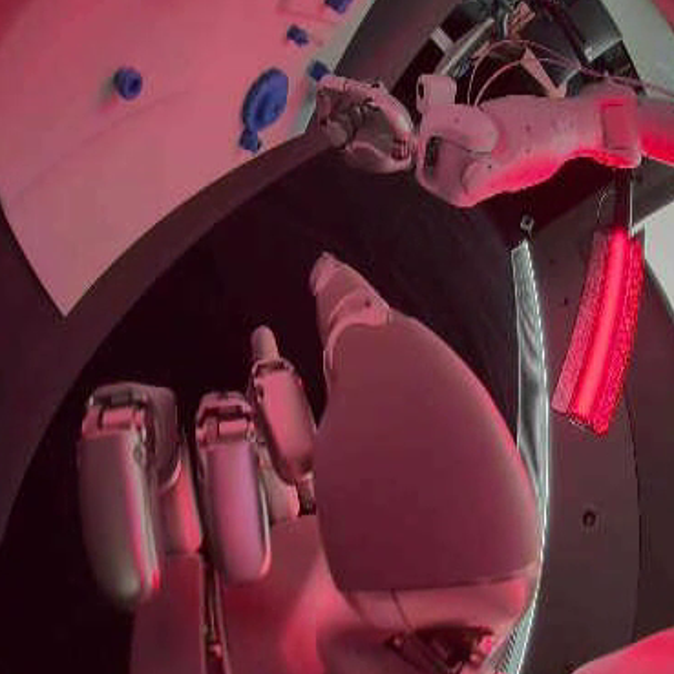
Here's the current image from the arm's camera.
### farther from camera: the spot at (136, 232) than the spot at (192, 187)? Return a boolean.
false

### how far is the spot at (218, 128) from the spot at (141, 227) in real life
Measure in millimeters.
roughly 105 millimetres

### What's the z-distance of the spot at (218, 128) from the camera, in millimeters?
roughly 197 millimetres

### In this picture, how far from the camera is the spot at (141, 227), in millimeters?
roughly 186 millimetres

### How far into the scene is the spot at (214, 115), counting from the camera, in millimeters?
roughly 180 millimetres

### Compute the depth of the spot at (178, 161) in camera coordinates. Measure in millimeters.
roughly 179 millimetres

